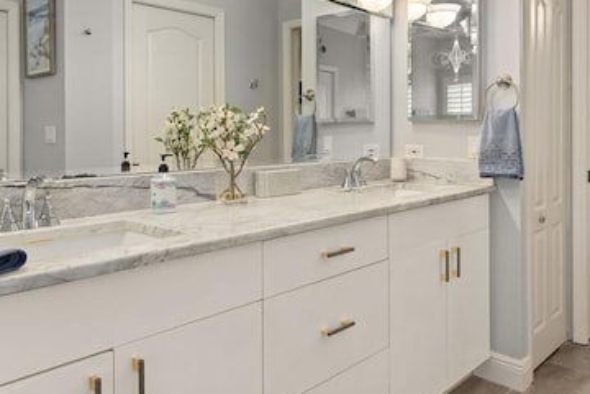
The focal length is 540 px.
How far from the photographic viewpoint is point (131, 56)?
185cm

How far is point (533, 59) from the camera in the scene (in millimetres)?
2538

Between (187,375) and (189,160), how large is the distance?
3.13 ft

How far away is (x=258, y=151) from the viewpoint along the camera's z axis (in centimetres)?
232

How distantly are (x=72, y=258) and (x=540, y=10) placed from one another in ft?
8.00

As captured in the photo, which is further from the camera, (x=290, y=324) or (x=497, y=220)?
(x=497, y=220)

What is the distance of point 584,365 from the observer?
9.23 ft

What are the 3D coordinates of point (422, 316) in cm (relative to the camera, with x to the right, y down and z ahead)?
(48, 45, 209)

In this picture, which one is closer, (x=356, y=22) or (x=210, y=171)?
(x=210, y=171)

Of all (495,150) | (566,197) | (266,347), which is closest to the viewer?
(266,347)

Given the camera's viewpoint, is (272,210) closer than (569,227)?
Yes

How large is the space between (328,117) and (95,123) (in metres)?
1.19

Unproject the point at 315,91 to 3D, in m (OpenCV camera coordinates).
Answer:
(0.10, -0.51, 2.55)

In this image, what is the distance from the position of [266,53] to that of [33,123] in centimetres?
103

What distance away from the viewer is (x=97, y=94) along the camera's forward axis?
5.86 feet

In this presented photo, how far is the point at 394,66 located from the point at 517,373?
165cm

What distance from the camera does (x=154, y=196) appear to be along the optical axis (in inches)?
72.0

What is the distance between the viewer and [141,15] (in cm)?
188

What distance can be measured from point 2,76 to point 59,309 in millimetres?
866

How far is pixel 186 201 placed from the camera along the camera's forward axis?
2.01m

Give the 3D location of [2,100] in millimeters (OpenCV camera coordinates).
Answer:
(-862, -285, 1581)

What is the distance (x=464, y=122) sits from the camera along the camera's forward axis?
2639 millimetres

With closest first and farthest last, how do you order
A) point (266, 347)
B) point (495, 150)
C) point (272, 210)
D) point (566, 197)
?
point (266, 347), point (272, 210), point (495, 150), point (566, 197)
